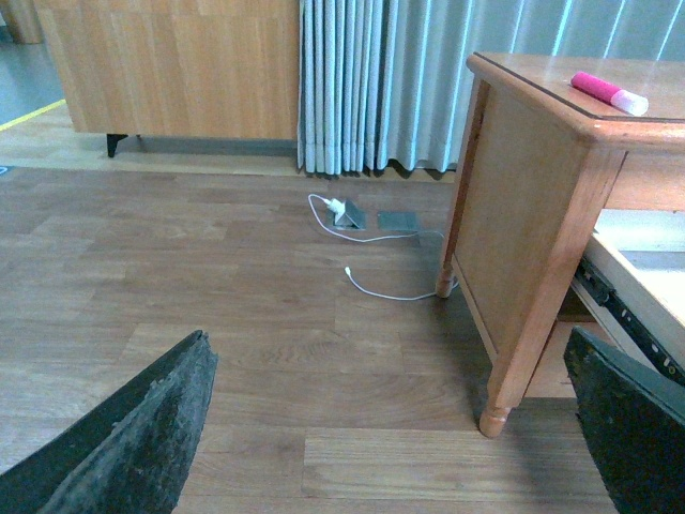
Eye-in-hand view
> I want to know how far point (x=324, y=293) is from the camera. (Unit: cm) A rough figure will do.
100 cm
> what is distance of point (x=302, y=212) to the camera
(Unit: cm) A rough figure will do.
132 cm
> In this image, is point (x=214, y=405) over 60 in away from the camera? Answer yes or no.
No
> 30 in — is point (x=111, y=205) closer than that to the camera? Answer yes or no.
No
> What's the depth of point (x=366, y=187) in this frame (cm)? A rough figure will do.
150 cm
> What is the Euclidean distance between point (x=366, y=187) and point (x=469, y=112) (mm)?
751 mm
